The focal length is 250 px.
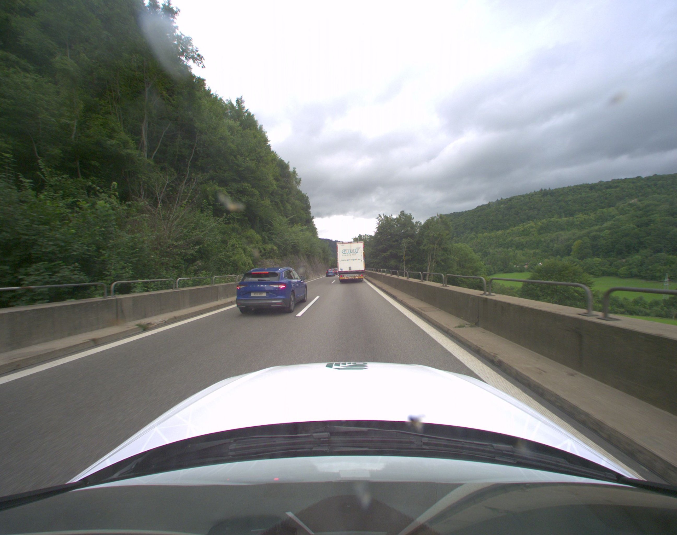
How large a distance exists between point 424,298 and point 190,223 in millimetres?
16642

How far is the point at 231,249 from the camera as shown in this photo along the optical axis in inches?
878

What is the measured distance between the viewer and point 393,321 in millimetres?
6937

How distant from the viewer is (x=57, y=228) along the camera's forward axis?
8741mm

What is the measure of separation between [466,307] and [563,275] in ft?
242

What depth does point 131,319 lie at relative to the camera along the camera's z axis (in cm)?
697

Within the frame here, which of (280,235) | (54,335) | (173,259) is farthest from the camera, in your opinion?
(280,235)

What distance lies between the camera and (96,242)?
405 inches

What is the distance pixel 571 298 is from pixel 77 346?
8962cm

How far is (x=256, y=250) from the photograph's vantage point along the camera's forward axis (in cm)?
2444

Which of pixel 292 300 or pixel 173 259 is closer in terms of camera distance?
pixel 292 300

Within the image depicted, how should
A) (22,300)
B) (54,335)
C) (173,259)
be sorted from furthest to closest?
(173,259) → (22,300) → (54,335)

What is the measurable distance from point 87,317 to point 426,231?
76.8m

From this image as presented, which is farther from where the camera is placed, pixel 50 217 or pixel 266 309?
pixel 50 217

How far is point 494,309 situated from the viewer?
199 inches

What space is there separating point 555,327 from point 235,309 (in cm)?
698

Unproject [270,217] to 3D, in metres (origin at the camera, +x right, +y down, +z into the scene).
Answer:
(-8.69, -5.69, 30.19)

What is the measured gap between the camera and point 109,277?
9255 mm

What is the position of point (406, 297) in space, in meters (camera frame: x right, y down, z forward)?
(2.79, 1.36, 11.15)

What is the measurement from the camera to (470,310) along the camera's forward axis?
6049 millimetres

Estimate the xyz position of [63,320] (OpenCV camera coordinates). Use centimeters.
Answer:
(-587, 112, 532)

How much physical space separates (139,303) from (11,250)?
5214 mm
